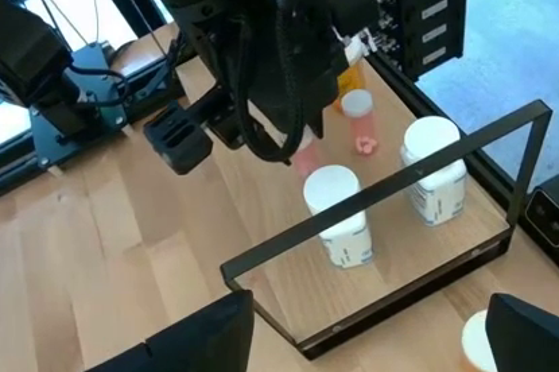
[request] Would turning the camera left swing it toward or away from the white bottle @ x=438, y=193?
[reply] away from
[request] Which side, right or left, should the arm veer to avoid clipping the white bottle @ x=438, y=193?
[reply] left
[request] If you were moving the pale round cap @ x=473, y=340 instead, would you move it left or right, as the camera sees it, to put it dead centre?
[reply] left
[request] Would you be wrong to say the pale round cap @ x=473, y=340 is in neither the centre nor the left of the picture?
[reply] no
